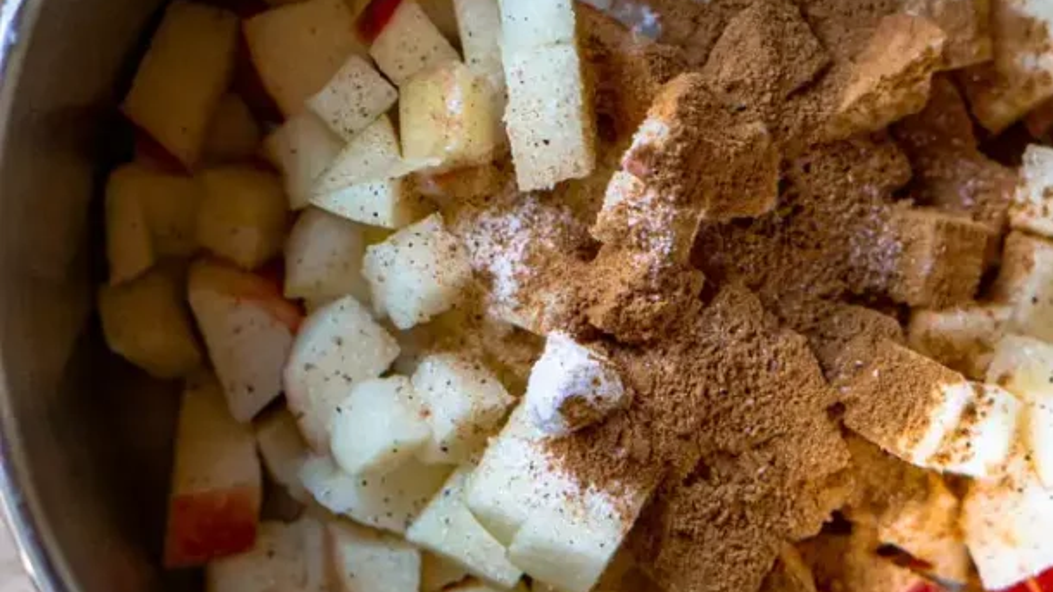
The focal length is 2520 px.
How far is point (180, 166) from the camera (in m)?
0.387
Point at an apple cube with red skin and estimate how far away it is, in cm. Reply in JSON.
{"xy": [211, 480], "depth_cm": 38.5}
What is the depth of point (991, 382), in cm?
38.8
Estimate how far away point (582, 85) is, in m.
0.368
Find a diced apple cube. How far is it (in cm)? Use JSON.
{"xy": [182, 78], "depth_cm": 38.5}
